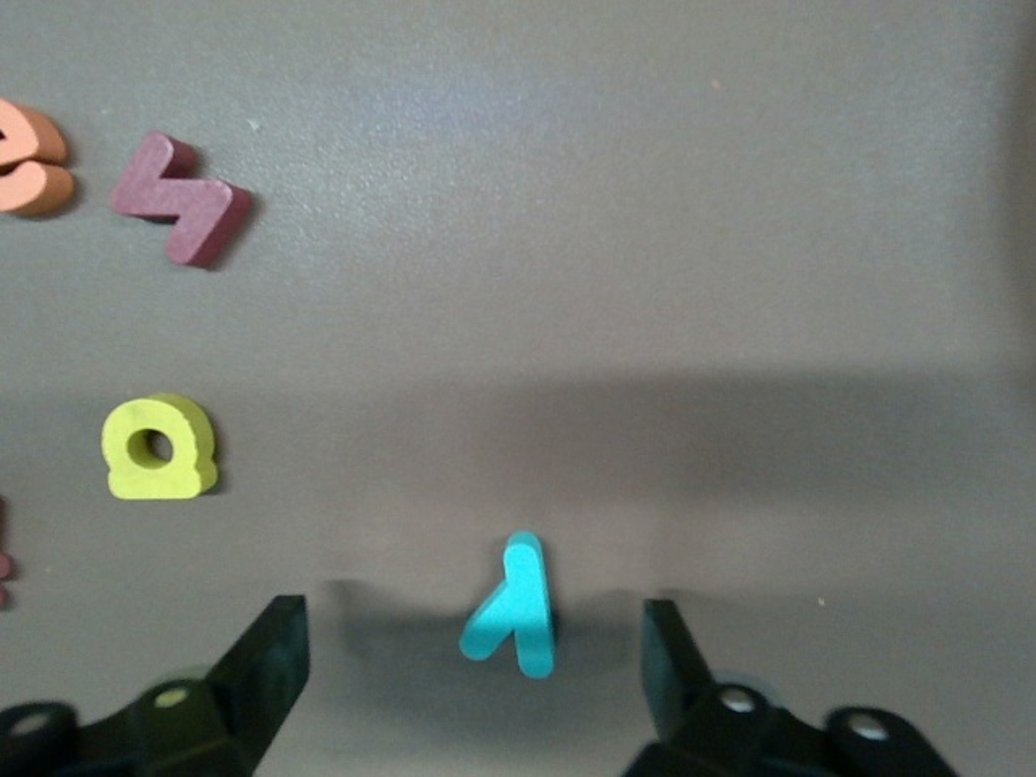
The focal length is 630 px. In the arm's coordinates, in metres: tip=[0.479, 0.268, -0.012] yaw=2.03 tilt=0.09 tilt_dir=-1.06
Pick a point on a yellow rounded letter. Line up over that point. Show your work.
Yellow rounded letter: pixel (159, 449)
Where the gripper would land: (480, 618)
Error right in the picture ≈ -0.081 m
Error up in the picture ≈ 0.047 m
Picture right, in the arm's axes = (cos(yaw), sin(yaw)) = (cos(2.03), sin(2.03)) = (-0.443, 0.896)
Picture up, in the arm's axes = (-sin(yaw), cos(yaw)) = (-0.896, -0.443)
Move = error right * picture right + error up * picture up = -0.081 * (-0.443, 0.896) + 0.047 * (-0.896, -0.443) = (-0.006, -0.093) m
Target = tip + move = (0.479, 0.268) + (-0.006, -0.093) = (0.473, 0.175) m
Distance to move = sqrt((-0.006)^2 + (-0.093)^2) = 0.093 m
Lined up to begin with (within 0.02 m)? 0.093 >= 0.02, so no
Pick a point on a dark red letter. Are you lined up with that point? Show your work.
Dark red letter: pixel (183, 198)
Where the gripper would land: (480, 618)
Error right in the picture ≈ -0.064 m
Error up in the picture ≈ 0.106 m
Picture right, in the arm's axes = (cos(yaw), sin(yaw)) = (cos(2.03), sin(2.03)) = (-0.443, 0.896)
Picture up, in the arm's axes = (-sin(yaw), cos(yaw)) = (-0.896, -0.443)
Move = error right * picture right + error up * picture up = -0.064 * (-0.443, 0.896) + 0.106 * (-0.896, -0.443) = (-0.067, -0.104) m
Target = tip + move = (0.479, 0.268) + (-0.067, -0.104) = (0.412, 0.164) m
Distance to move = sqrt((-0.067)^2 + (-0.104)^2) = 0.124 m
Lined up (within 0.02 m)? 0.124 >= 0.02, so no
